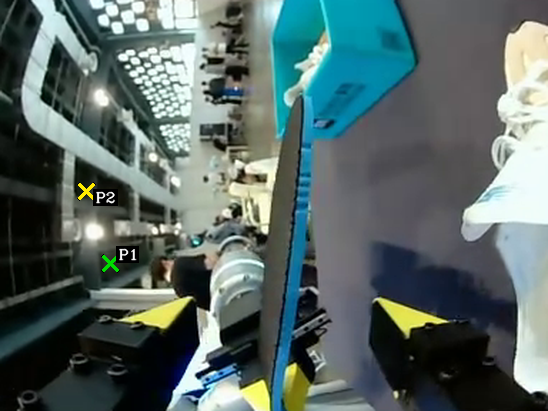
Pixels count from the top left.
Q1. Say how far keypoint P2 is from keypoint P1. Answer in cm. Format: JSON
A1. {"value_cm": 217}

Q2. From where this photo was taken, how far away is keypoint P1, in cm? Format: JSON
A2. {"value_cm": 752}

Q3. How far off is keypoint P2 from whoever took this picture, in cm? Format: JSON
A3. {"value_cm": 662}

